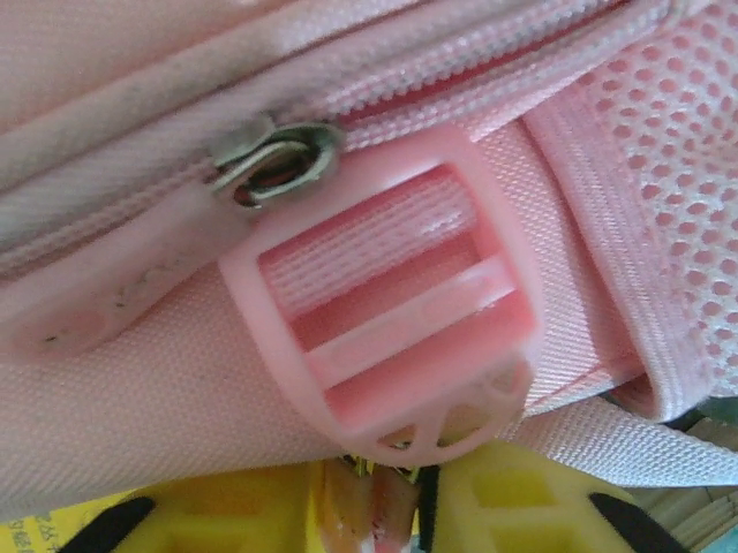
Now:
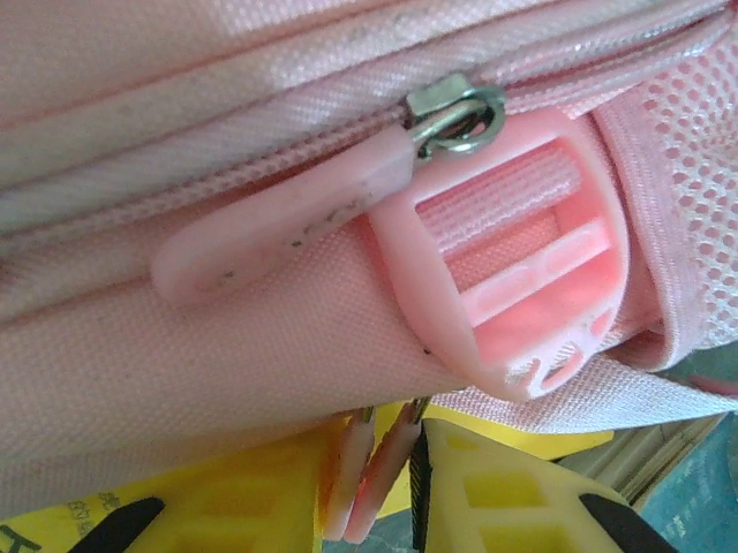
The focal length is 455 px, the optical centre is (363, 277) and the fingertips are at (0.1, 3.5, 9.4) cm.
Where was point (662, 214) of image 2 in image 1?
[626, 238]
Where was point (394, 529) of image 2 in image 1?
out of view
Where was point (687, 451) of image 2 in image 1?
[735, 522]
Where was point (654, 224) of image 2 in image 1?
[614, 250]
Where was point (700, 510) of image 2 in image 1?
out of view
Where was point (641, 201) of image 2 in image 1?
[593, 223]
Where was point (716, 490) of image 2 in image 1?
out of view
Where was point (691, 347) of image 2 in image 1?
[697, 396]
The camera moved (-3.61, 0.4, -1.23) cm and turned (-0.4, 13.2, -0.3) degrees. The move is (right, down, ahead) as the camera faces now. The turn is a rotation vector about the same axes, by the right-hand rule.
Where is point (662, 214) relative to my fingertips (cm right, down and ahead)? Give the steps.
In image 1: (626, 238)
Lens distortion: small
Without the rotation = (626, 238) rotated by (0.4, -13.2, 0.3) degrees = (501, 240)
Disparity in x = 501 − 662 = -161 px
Pixels from centre = 501 − 363 = 138 px
Depth = (focal length × move right − pixels from centre × move ahead) ÷ disparity = (455 × (-3.61) − 138 × (-1.23)) ÷ (-161) = (-1642.55 − (-169.74)) ÷ (-161) = -1472.81 ÷ (-161) = 9.1 cm
Right of the camera = (x − centre x) × depth ÷ focal length = (662 − 363) × 9.1 ÷ 455 = 6.0 cm
Down from the camera = (y − centre y) × depth ÷ focal length = (214 − 277) × 9.1 ÷ 455 = -1.3 cm
Offset = (right, down, depth) − fingertips = (6.0, -1.3, 9.1) − (0.1, 3.5, 9.4) = (5.9, -4.8, -0.3) cm
Between the fingers? no
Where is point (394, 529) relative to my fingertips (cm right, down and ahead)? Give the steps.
In image 1: out of view, so can't triangulate
Depth ≈ 11.9 cm
Right of the camera = (x − centre x) × depth ÷ focal length = (394 − 363) × 11.9 ÷ 455 = 0.8 cm
Down from the camera = (y − centre y) × depth ÷ focal length = (529 − 277) × 11.9 ÷ 455 = 6.6 cm
Offset = (right, down, depth) − fingertips = (0.8, 6.6, 11.9) − (0.1, 3.5, 9.4) = (0.7, 3.1, 2.5) cm
Between the fingers? no
